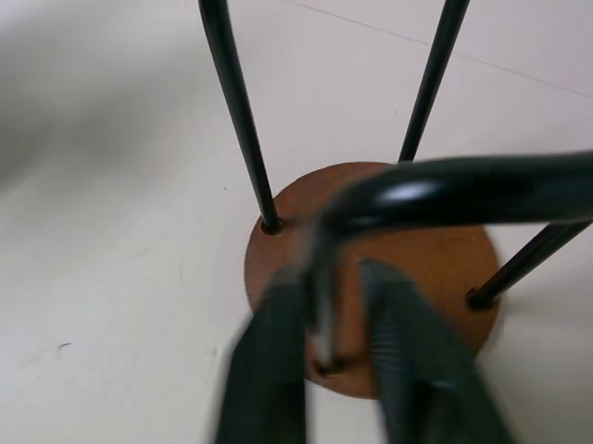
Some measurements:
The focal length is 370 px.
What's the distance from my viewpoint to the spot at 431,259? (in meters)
0.142 meters
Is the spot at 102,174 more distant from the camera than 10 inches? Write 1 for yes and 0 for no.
0
